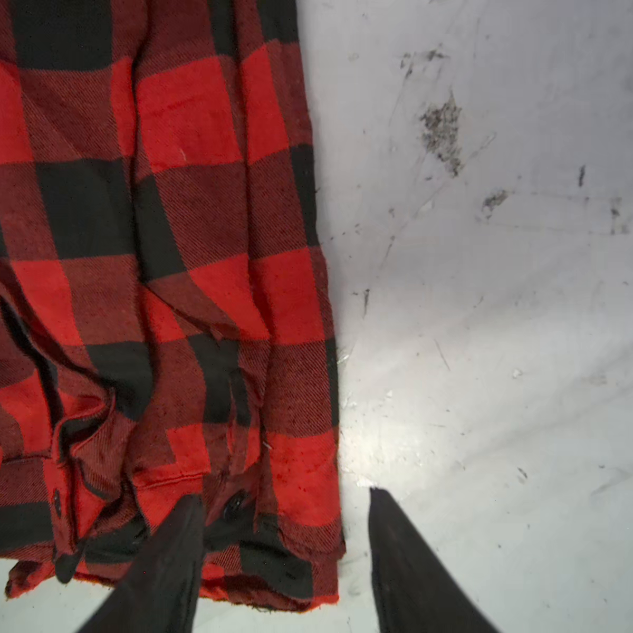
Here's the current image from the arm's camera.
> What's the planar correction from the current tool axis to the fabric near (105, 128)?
7.1cm to the left and 8.4cm up
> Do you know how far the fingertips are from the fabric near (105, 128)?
about 15.1cm
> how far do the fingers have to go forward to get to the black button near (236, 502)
about 4.8cm
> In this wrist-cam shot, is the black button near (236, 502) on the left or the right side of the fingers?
left
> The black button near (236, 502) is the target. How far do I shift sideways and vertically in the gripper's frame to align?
1.9cm to the left and 6.2cm down
